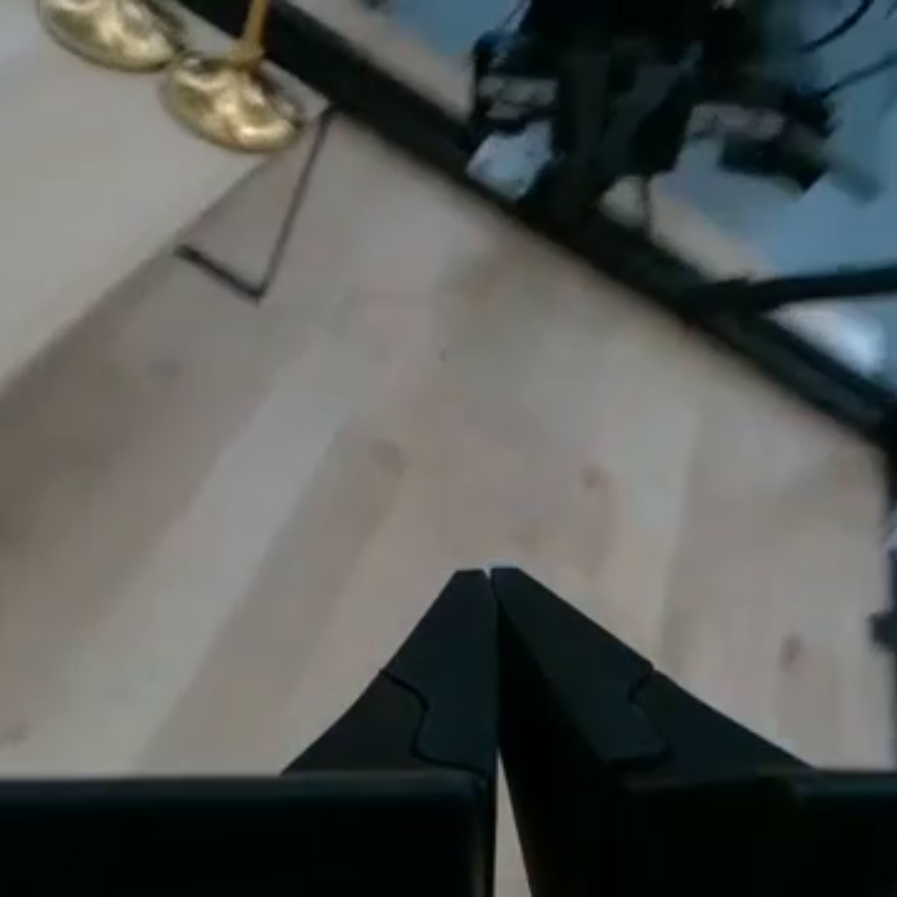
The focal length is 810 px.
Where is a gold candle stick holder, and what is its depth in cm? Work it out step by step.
Location: (125, 36)
Endpoints: (53, 36), (185, 36)
Size in pixels = 185 - 53 = 132 px
Real size ≈ 5.9 cm
Distance = focal length * real size / size in pixels = 810 * 5.9 / 132 = 36.2 cm
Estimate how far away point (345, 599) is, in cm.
43.2
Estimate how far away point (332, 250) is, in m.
0.58
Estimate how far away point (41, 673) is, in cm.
35.5
